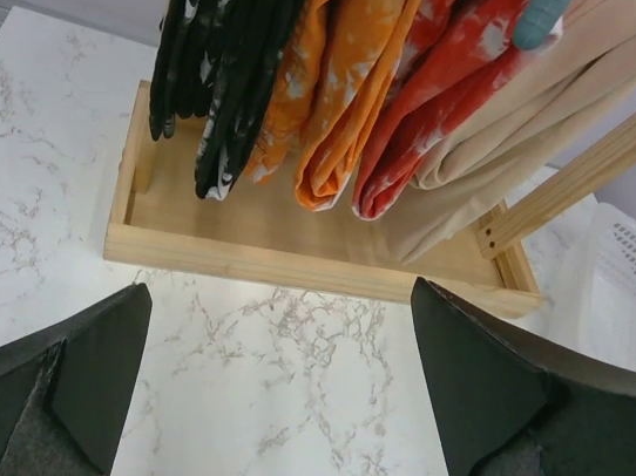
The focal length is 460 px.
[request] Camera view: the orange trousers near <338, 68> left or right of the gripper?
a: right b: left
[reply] a
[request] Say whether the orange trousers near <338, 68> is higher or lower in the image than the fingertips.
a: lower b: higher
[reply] b
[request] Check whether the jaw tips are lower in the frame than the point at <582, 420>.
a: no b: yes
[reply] a
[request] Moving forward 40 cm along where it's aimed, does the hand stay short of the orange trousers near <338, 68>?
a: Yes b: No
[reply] b
